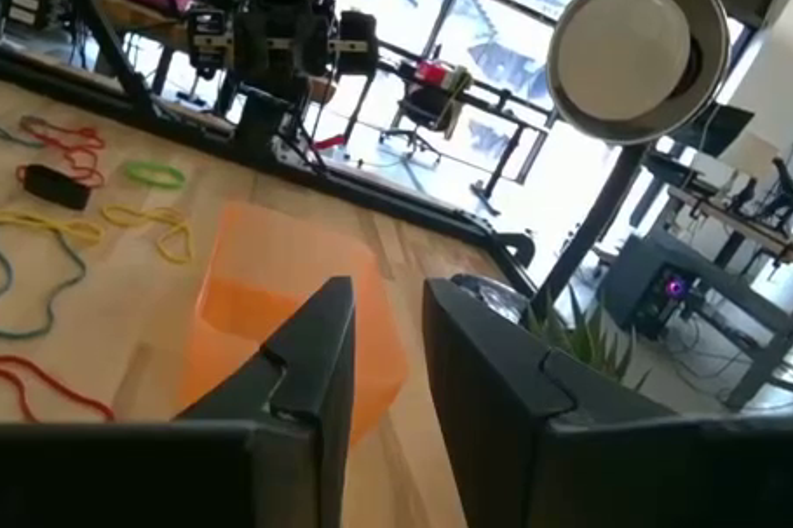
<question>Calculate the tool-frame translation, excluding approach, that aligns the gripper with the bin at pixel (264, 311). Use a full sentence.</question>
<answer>Aiming the tool tip at the bin at pixel (264, 311) without moving forward requires 3.0 inches left and 6.9 inches down.</answer>
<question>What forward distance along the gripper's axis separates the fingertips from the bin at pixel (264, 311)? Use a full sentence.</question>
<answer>Looking down the gripper's axis, the fingertips are behind the bin at pixel (264, 311) by 11.7 inches.</answer>
